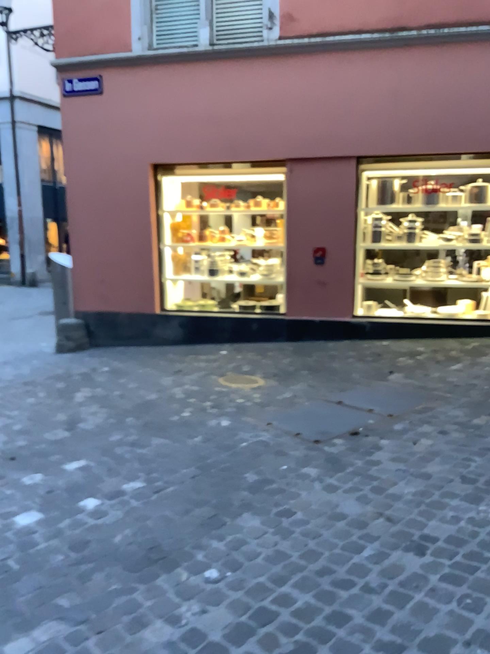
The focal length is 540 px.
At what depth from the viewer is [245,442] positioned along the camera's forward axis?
3463mm

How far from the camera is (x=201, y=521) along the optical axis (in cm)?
247

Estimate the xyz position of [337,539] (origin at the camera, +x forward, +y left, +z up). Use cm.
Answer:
(223, -38, -90)

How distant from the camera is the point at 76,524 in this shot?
8.32ft

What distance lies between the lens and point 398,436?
3.36 meters

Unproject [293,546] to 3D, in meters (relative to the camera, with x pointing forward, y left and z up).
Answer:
(2.20, -0.20, -0.92)

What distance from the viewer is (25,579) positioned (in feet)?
6.94

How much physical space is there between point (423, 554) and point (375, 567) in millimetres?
206

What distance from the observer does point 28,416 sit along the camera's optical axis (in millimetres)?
4281

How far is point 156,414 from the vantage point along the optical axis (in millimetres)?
4160

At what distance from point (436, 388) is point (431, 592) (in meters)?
2.71

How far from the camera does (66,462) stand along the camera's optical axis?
3314mm

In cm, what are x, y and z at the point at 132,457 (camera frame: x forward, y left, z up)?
(332, 68, -84)

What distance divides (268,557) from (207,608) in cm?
36

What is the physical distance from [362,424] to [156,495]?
1536mm

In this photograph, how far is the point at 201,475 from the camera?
9.82 feet
